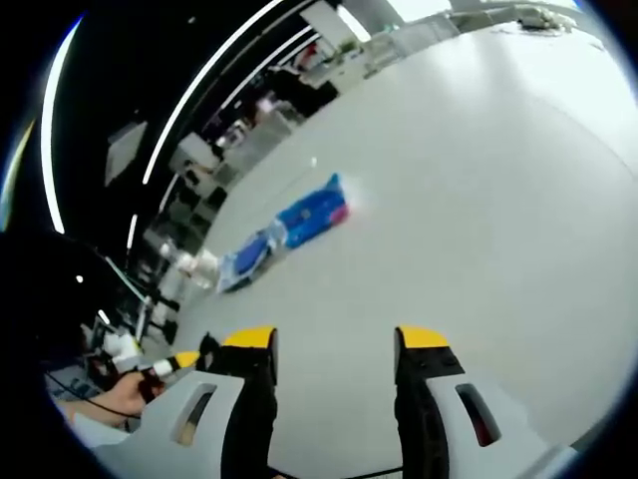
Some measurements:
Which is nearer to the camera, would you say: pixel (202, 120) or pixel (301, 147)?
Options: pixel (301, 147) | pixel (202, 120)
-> pixel (301, 147)
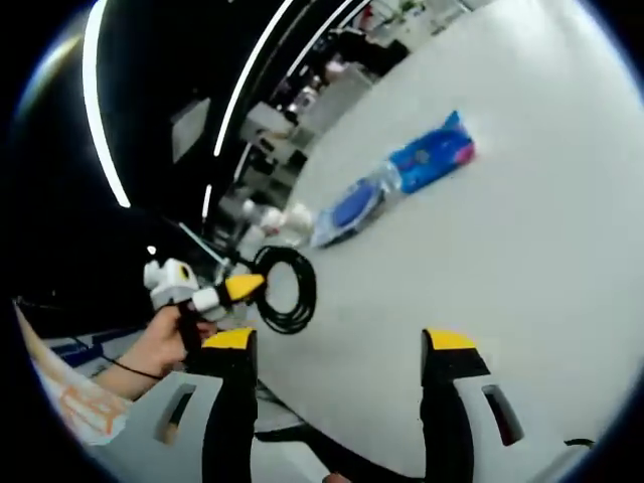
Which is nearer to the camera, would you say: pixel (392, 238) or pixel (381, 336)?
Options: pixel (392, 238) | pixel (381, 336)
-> pixel (381, 336)
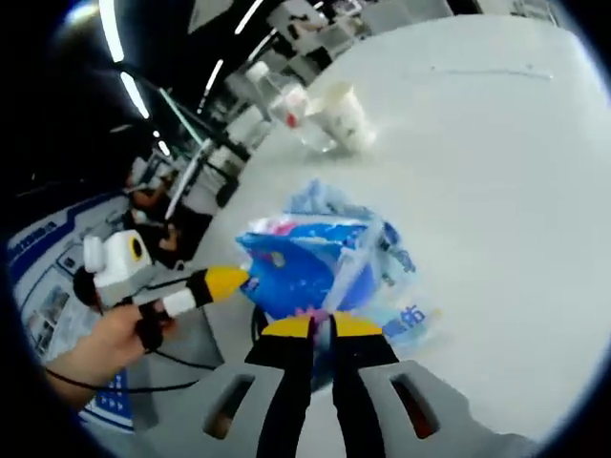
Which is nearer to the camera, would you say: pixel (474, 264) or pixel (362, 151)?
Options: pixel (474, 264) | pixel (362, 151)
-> pixel (474, 264)
